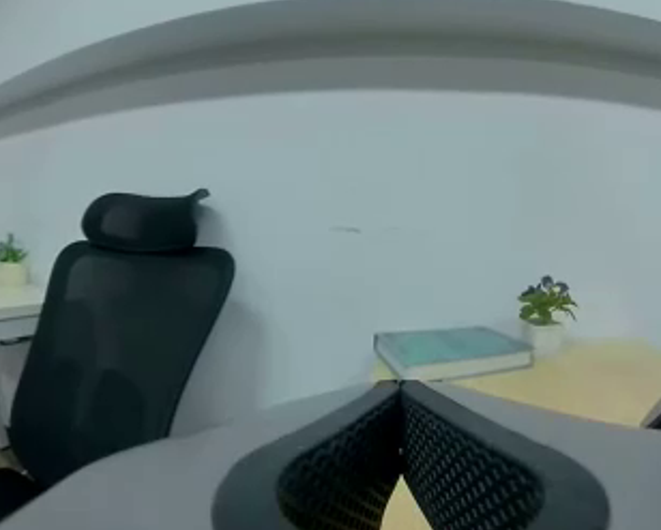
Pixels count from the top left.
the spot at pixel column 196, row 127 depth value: 32.8 inches
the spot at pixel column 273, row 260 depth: 31.0 inches
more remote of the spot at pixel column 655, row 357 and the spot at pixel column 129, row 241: the spot at pixel column 129, row 241
